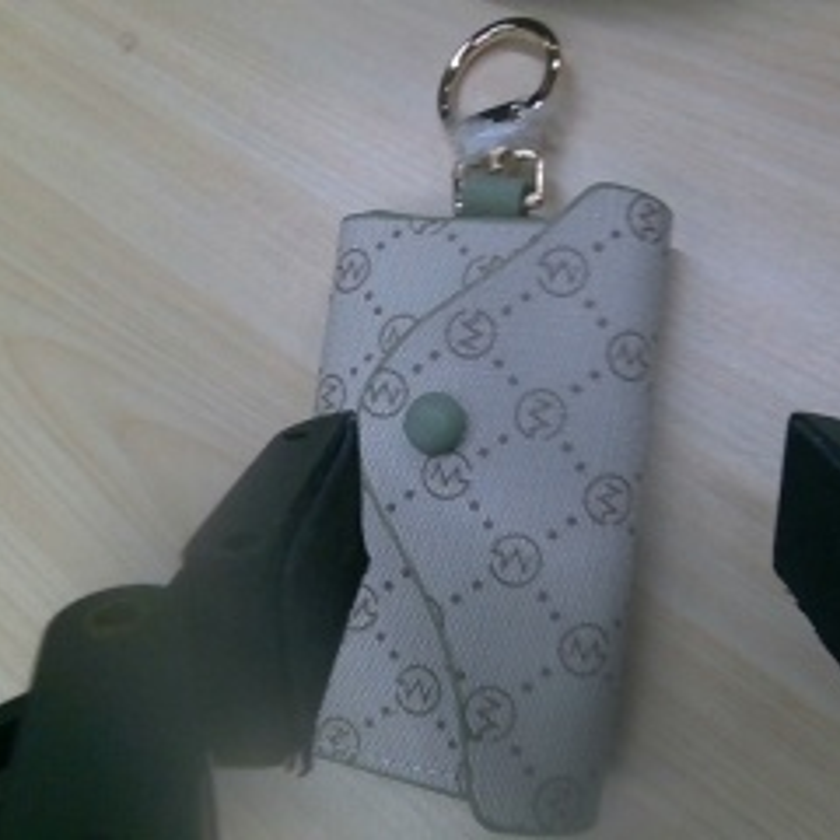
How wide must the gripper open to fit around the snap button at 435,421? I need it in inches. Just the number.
0.4
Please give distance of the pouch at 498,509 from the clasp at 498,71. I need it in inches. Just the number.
3.8
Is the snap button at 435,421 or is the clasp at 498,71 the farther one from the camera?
clasp
